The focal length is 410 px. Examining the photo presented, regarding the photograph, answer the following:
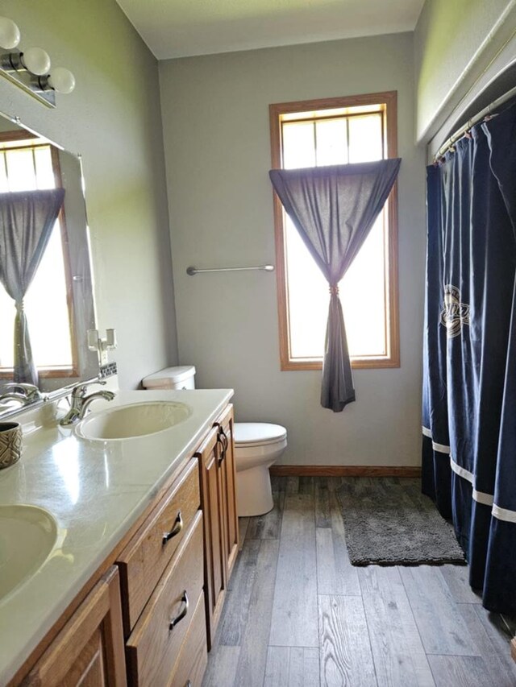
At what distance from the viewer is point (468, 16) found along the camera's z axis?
5.10 feet

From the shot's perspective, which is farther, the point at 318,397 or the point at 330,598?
the point at 318,397

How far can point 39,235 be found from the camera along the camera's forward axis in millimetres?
1443

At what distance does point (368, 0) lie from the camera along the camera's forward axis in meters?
2.18

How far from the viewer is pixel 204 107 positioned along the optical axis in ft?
8.64

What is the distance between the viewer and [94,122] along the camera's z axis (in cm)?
185

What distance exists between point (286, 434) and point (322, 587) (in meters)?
0.91

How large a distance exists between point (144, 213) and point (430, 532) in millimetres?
2318

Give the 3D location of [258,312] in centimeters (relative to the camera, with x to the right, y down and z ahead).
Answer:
(0, -21, 273)

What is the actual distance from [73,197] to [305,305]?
1.57 m

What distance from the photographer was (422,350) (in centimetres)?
262

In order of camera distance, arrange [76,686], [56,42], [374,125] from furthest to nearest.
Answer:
[374,125] → [56,42] → [76,686]

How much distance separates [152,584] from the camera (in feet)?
2.97

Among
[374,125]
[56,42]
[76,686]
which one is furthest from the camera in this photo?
[374,125]

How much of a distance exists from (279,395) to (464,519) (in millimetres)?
1282

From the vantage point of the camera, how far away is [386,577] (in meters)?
1.80

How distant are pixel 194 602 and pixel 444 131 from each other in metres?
2.39

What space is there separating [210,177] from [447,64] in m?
1.45

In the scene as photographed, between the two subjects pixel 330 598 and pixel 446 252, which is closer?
pixel 330 598

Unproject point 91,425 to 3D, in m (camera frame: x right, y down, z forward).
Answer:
(-0.59, 0.29, 1.45)

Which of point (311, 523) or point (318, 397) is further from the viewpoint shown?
point (318, 397)

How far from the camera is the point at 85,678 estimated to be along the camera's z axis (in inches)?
25.2

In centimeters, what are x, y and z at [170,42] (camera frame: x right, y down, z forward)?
(-53, -181, 245)
